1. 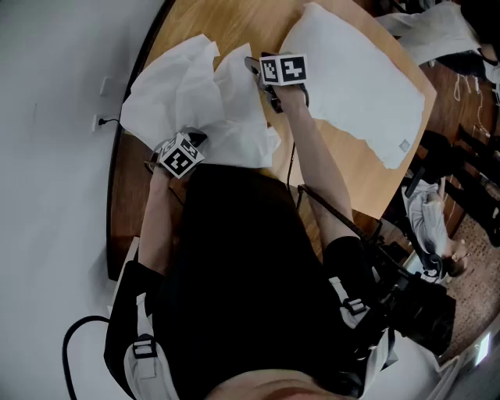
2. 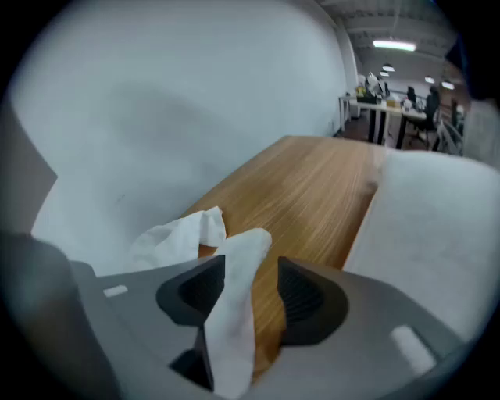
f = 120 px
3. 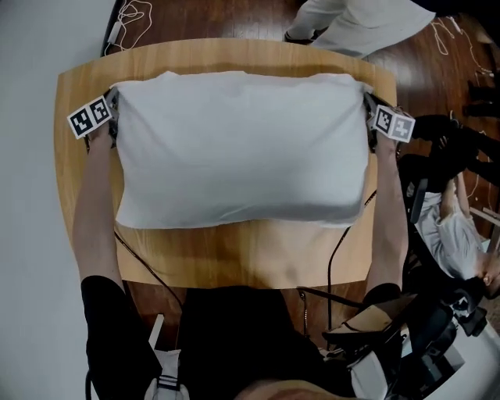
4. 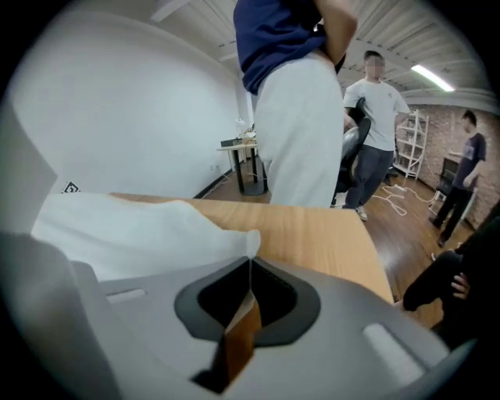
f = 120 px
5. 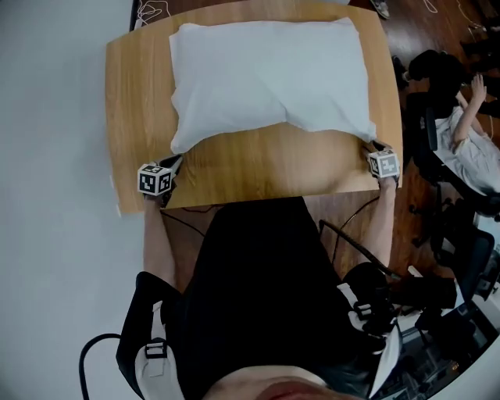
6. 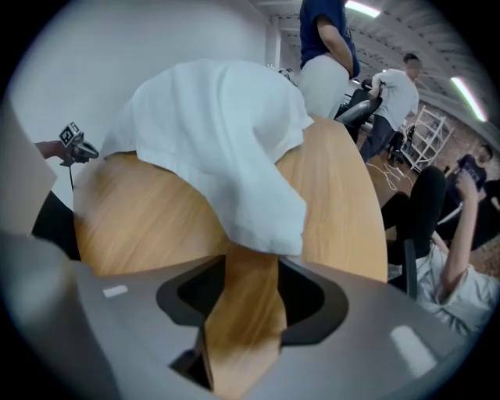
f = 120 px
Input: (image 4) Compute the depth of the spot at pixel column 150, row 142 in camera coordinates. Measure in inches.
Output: It's about 39.6 inches away.
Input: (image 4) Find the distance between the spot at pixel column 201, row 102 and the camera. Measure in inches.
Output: Approximately 64.0 inches.
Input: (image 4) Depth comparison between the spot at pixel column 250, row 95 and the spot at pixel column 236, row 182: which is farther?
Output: The spot at pixel column 250, row 95 is further.
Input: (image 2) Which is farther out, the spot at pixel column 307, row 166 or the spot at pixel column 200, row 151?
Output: It would be the spot at pixel column 200, row 151.
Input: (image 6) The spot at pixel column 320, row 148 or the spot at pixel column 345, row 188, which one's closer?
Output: the spot at pixel column 345, row 188
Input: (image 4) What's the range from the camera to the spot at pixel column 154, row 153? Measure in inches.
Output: Depth: 42.5 inches.
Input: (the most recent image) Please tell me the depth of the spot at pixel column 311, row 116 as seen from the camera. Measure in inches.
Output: 15.7 inches.
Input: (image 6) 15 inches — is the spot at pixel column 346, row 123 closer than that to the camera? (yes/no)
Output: no
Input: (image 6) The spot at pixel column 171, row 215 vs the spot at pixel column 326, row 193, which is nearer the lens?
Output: The nearer one is the spot at pixel column 171, row 215.
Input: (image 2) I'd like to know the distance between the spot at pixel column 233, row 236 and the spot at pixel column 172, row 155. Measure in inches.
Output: 22.7 inches
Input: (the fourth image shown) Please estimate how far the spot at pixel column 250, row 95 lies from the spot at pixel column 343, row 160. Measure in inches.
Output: The distance is about 156.5 inches.
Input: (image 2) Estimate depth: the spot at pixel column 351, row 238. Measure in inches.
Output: 5.4 inches from the camera.
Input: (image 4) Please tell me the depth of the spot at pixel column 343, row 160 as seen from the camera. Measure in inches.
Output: 29.2 inches from the camera.
